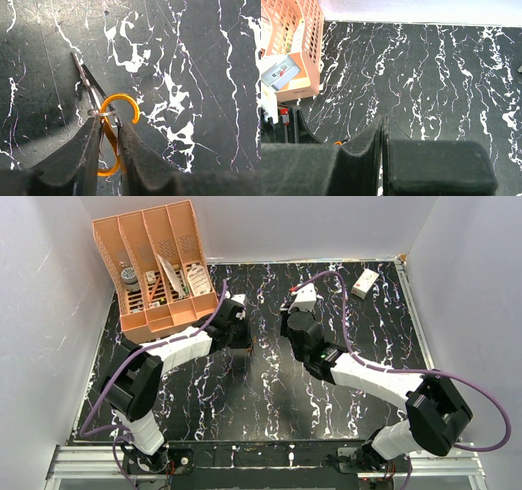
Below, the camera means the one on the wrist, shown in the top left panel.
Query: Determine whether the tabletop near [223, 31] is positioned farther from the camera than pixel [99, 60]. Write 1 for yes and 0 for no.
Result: 1
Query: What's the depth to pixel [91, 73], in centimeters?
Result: 19.3 centimetres
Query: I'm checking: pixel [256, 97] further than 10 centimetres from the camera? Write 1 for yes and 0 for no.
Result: 1
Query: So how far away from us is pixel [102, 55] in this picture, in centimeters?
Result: 19.4 centimetres
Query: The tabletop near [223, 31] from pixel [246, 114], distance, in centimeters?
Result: 8.7 centimetres
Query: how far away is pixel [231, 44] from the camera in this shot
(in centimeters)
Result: 23.9 centimetres
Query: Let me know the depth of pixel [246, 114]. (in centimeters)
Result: 26.4 centimetres
